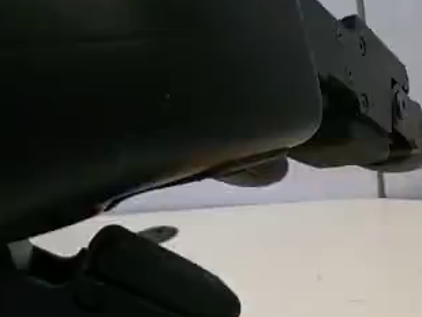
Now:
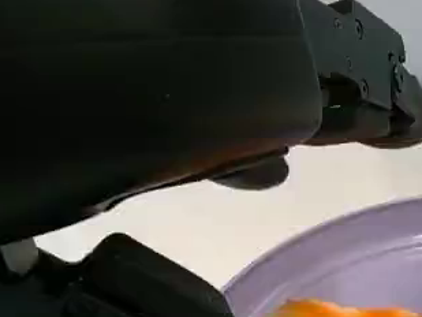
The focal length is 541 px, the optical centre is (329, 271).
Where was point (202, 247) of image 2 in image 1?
out of view
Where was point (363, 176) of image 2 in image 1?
out of view
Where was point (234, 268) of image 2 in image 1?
out of view
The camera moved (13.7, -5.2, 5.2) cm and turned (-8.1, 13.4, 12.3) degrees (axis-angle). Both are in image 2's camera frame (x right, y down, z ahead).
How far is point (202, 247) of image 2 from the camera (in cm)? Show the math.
Same point in image 1: out of view, so can't triangulate
Depth ~ 34.0 cm
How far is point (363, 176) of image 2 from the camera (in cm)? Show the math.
Same point in image 1: out of view, so can't triangulate
Depth ~ 37.1 cm
